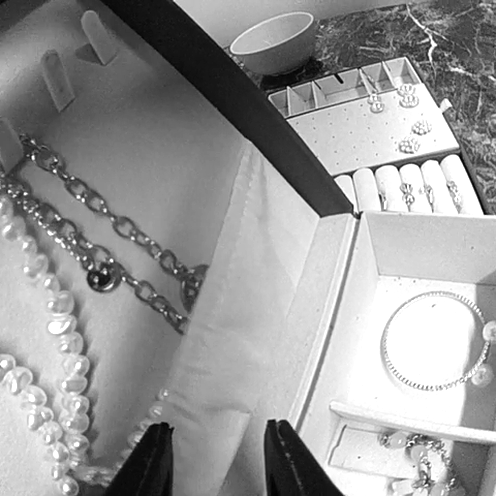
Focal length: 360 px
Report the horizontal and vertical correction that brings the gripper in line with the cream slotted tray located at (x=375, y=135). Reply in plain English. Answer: The planar move that aligns the end effector with the cream slotted tray located at (x=375, y=135) is 117 millimeters to the right and 69 millimeters up.
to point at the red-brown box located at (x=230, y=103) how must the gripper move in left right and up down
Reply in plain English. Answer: To point right at the red-brown box located at (x=230, y=103), I need to shift 5 millimeters to the right and 86 millimeters up.
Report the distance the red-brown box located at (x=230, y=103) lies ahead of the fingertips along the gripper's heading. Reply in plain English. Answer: The approach depth from the fingertips to the red-brown box located at (x=230, y=103) is about 79 millimeters.
